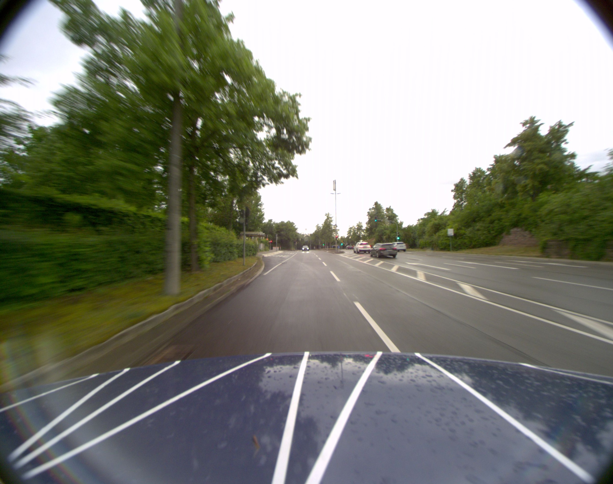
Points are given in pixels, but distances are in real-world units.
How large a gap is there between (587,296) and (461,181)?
188 ft

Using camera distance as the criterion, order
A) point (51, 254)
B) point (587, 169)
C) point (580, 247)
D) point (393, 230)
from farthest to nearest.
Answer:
1. point (393, 230)
2. point (587, 169)
3. point (580, 247)
4. point (51, 254)

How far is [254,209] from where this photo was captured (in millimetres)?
25993

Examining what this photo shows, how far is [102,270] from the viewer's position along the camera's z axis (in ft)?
14.8

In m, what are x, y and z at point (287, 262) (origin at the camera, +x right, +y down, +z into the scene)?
(-1.71, 1.56, 18.38)

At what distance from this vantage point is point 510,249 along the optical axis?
20135mm

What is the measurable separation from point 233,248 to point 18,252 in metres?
9.44

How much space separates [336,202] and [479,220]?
76.0 ft

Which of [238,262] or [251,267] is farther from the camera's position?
[238,262]

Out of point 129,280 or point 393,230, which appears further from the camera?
point 393,230

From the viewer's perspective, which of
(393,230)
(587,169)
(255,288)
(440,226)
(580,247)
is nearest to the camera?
(255,288)

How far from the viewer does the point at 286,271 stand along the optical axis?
493 inches

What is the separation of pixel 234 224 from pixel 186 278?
2217 centimetres

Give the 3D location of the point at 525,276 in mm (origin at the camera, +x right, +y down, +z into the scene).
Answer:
(9604, 1427, 9493)

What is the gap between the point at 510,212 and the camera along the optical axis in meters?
23.6

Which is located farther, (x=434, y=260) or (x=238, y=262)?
(x=434, y=260)

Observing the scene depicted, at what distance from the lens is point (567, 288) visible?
7.10 metres

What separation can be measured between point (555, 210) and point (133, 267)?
22.3m

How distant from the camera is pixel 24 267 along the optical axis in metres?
3.27

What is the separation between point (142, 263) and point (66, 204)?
14.8ft

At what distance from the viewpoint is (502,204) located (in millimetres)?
24607

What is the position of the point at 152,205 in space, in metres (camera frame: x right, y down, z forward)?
(-5.77, -1.44, 8.01)

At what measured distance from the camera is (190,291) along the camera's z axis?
5.87 meters
